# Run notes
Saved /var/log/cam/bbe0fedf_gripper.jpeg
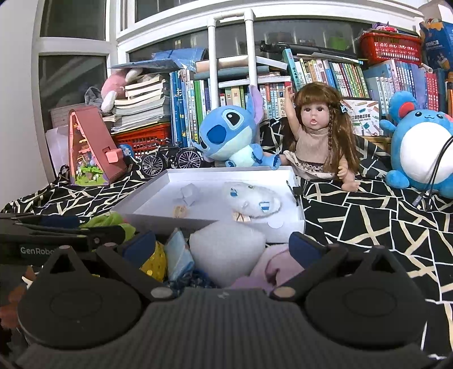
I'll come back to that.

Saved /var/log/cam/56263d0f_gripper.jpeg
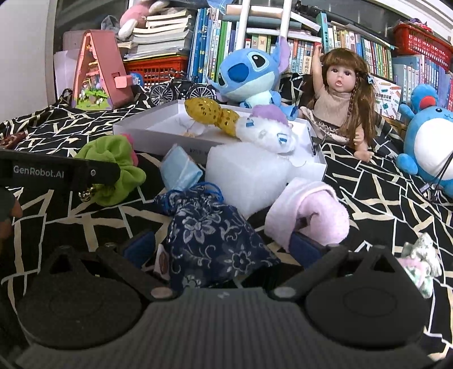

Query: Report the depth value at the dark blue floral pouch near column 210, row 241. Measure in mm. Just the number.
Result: 126
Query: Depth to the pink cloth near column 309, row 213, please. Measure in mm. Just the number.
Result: 139
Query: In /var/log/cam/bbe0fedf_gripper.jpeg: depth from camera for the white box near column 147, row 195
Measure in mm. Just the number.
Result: 422
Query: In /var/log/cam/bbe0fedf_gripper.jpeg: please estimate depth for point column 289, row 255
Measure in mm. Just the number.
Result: 170
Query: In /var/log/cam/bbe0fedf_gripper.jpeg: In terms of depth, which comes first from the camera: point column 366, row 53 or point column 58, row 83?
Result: point column 366, row 53
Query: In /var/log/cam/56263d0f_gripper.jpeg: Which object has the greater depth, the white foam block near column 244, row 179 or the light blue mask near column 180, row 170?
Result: light blue mask
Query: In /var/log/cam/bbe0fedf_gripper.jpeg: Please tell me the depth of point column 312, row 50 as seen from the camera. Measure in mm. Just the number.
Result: 484
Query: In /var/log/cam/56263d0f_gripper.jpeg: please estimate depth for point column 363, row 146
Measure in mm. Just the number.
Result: 360
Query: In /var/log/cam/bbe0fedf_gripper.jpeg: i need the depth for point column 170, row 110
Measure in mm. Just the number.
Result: 586
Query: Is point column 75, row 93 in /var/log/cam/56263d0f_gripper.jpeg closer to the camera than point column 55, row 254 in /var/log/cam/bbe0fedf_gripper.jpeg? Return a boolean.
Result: false
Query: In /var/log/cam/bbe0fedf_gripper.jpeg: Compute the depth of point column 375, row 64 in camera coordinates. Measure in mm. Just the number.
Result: 442
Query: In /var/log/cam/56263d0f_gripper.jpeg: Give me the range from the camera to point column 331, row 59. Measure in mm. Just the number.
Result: 342
